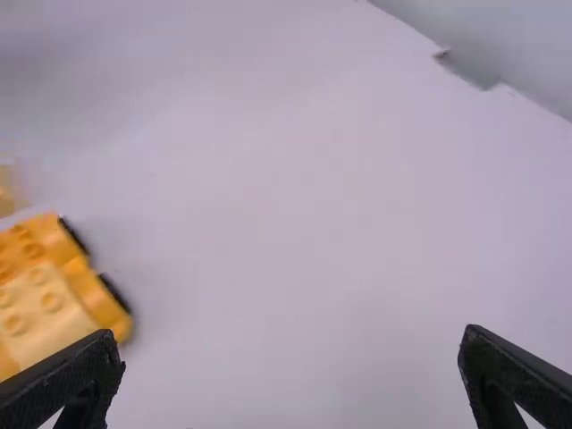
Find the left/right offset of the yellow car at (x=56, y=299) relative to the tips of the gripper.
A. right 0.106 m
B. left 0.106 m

B

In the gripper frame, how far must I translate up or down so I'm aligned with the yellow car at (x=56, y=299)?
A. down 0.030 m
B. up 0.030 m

A

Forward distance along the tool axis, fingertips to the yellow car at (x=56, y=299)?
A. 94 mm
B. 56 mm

B

